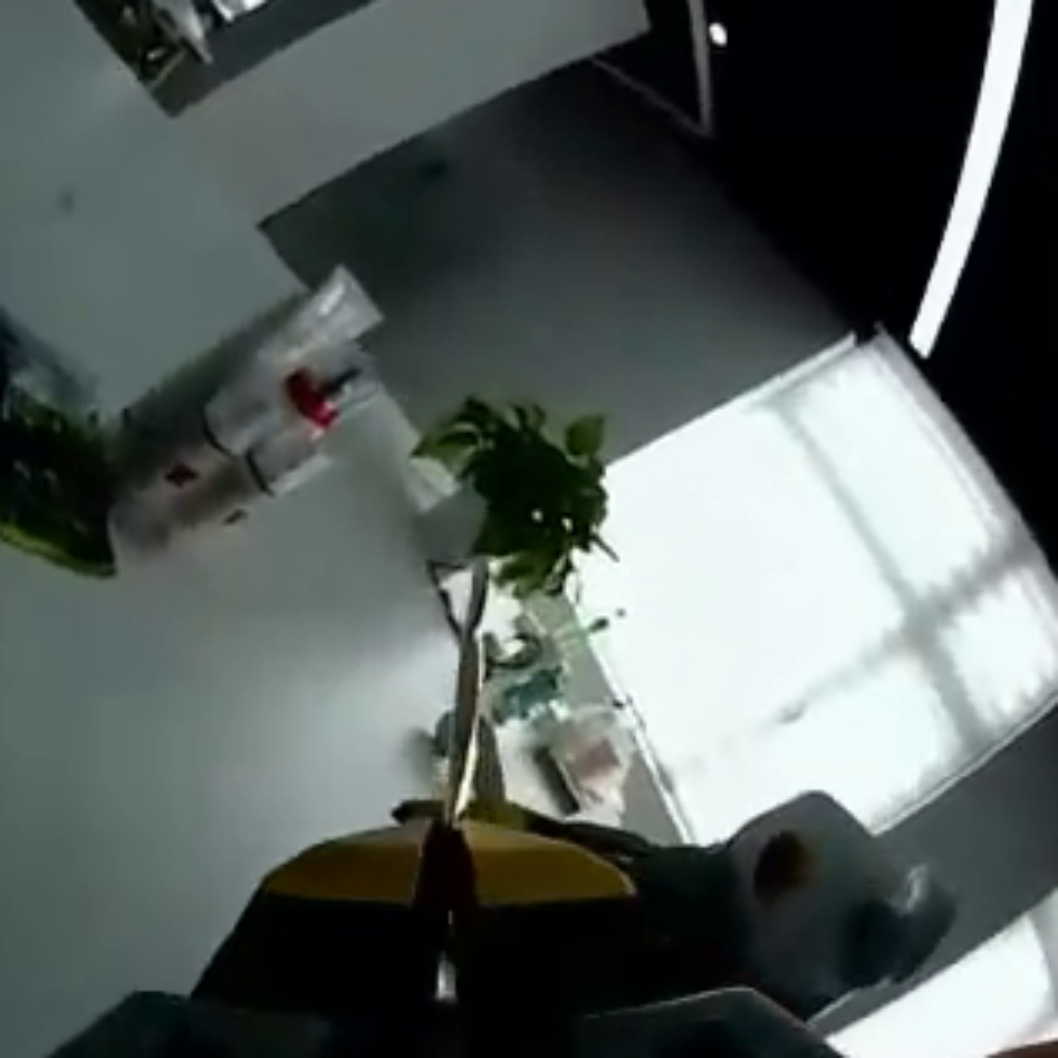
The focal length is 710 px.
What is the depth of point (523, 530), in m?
1.20
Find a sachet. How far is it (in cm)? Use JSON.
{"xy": [587, 761], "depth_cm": 137.5}
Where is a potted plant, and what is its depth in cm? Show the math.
Pixel: (523, 490)
Edges: (453, 497), (604, 497)
Size in pixels = 604 - 453 = 151 px
Physical size ≈ 26.8 cm
Distance = focal length × physical size / size in pixels = 710 × 26.8 / 151 = 126.0 cm
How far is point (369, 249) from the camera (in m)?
3.34
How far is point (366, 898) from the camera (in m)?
0.08
